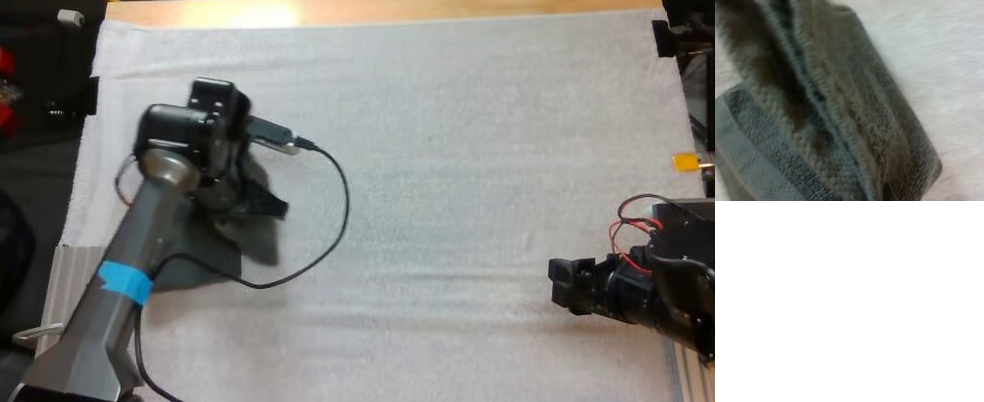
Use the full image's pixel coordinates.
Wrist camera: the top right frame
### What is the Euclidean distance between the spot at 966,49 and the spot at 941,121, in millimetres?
55 millimetres

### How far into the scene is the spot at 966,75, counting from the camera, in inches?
7 inches

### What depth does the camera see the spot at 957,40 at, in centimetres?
18 centimetres

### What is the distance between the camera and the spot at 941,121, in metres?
0.19 metres

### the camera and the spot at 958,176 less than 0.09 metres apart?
Nope

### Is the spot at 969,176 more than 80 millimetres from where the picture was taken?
Yep

